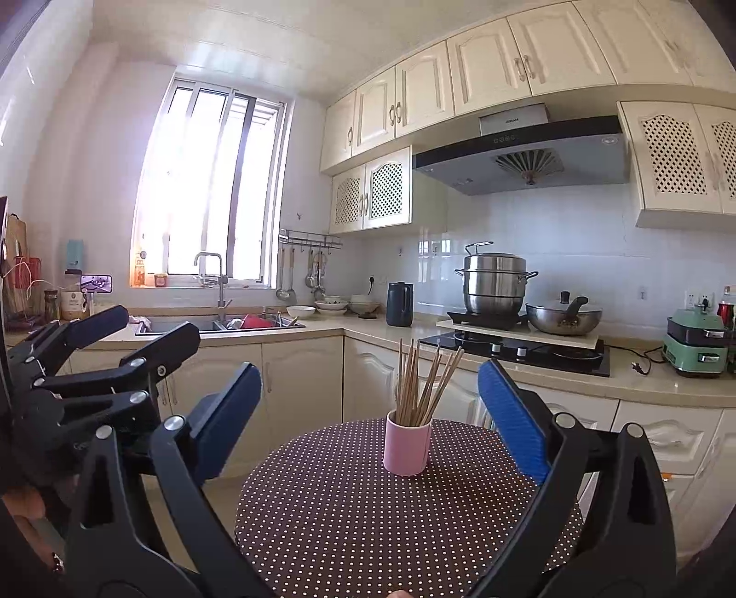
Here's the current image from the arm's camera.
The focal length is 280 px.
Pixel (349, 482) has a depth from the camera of 40.0 centimetres.
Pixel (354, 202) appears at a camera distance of 177.7 centimetres.
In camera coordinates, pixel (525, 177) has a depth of 103.3 centimetres.
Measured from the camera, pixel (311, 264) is 189.9 centimetres away.
